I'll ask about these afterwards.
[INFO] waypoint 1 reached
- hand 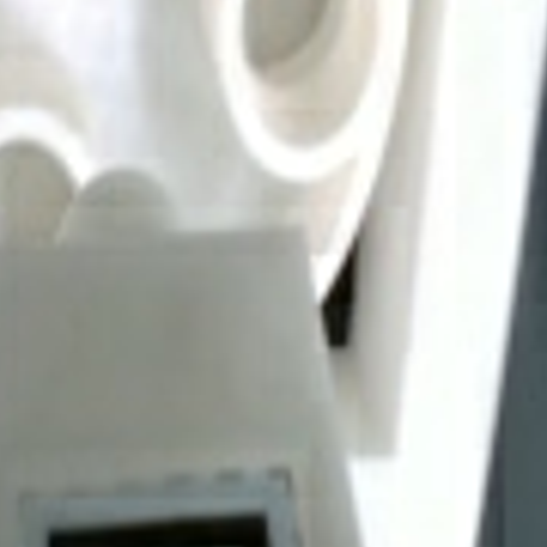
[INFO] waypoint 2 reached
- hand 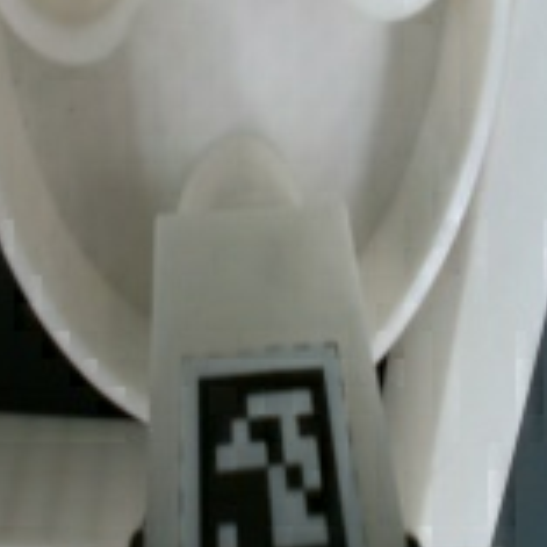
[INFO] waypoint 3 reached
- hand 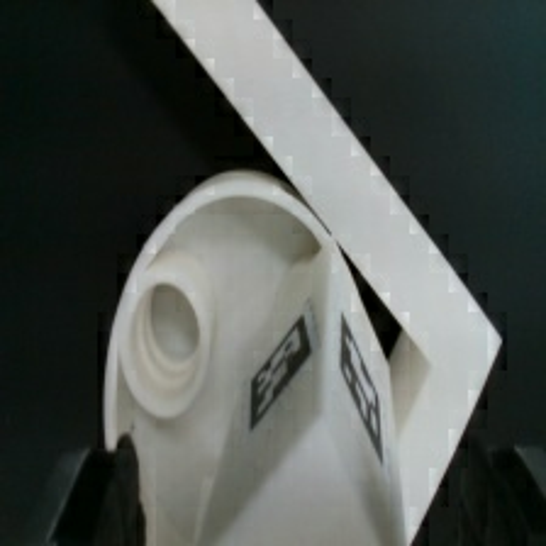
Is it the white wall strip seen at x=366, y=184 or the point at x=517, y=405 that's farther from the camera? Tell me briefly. The point at x=517, y=405 sits farther back.
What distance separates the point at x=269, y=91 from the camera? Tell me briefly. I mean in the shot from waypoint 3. About 12.8 centimeters from the camera.
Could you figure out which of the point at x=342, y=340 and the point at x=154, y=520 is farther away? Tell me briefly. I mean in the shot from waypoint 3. It would be the point at x=154, y=520.
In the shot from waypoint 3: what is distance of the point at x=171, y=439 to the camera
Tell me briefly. Maybe 16.2 centimeters.
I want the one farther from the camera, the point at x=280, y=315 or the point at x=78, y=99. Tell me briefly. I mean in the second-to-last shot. I'd go with the point at x=78, y=99.
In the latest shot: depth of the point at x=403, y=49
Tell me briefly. Close to 15.9 centimeters.
